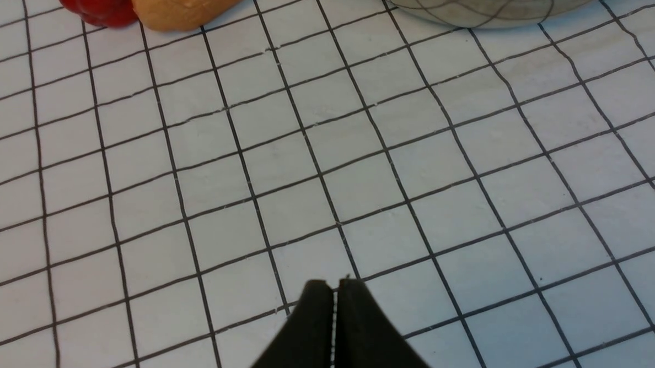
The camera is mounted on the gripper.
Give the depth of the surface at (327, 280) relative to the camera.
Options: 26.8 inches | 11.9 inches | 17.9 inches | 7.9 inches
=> 11.9 inches
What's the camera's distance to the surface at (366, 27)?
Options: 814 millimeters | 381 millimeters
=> 381 millimeters
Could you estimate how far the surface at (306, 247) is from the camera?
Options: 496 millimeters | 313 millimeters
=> 313 millimeters
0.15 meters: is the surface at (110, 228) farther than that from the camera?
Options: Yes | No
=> Yes
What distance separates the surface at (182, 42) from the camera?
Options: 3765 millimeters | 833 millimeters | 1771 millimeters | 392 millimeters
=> 392 millimeters
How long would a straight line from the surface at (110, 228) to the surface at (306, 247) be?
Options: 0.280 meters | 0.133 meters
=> 0.133 meters
